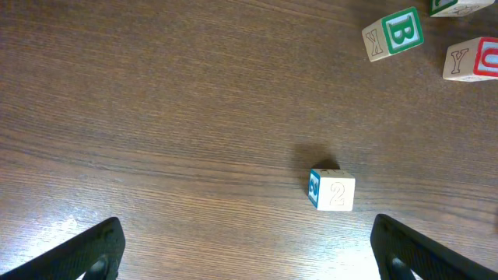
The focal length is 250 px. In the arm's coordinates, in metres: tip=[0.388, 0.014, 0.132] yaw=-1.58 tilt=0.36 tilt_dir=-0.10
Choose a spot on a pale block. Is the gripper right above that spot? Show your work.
Pale block: pixel (471, 62)
Going straight down, the gripper lands at: (242, 162)
Gap right in the image ≈ 0.187 m
Gap up in the image ≈ 0.090 m
Image right, in the arm's axes = (cos(yaw), sin(yaw)) = (cos(-1.58), sin(-1.58)) = (-0.009, -1.000)
Image up, in the arm's axes = (-sin(yaw), cos(yaw)) = (1.000, -0.009)
Move = gap right × image right + gap up × image up = 0.187 × (-0.009, -1.000) + 0.090 × (1.000, -0.009) = (0.088, -0.188) m
Goal = tip + move = (0.388, 0.014) + (0.088, -0.188) = (0.476, -0.174) m
Distance to move = √(0.088² + (-0.188)²) = 0.208 m
Lined up (within 0.02 m)? 0.208 ≥ 0.02, so no
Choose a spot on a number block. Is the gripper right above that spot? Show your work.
Number block: pixel (331, 187)
Going straight down, the gripper lands at: (242, 162)
Gap right in the image ≈ 0.073 m
Gap up in the image ≈ -0.015 m
Image right, in the arm's axes = (cos(yaw), sin(yaw)) = (cos(-1.58), sin(-1.58)) = (-0.009, -1.000)
Image up, in the arm's axes = (-sin(yaw), cos(yaw)) = (1.000, -0.009)
Move = gap right × image right + gap up × image up = 0.073 × (-0.009, -1.000) + (-0.015) × (1.000, -0.009) = (-0.016, -0.073) m
Goal = tip + move = (0.388, 0.014) + (-0.016, -0.073) = (0.372, -0.059) m
Distance to move = √((-0.016)² + (-0.073)²) = 0.075 m
Lined up (within 0.02 m)? 0.075 ≥ 0.02, so no
